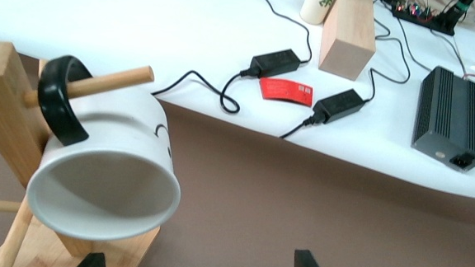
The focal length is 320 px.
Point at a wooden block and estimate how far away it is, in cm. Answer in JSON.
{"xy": [348, 31], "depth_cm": 70.7}
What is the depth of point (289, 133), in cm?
62.7
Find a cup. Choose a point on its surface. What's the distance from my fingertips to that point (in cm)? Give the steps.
Where the fingertips would meet: pixel (201, 258), depth ≈ 16.4 cm
Cup: pixel (105, 187), depth ≈ 25.2 cm
Forward = object depth - fingertip depth = 25.2 - 16.4 = 8.8 cm
Right of the fingertips ≈ -8.2 cm
Down from the fingertips ≈ -2.3 cm
Total distance = √(forward² + right² + down²) = √(8.8² + (-8.2)² + (-2.3)²) = 12.2 cm
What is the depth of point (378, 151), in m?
0.648
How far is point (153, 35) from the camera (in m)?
0.710
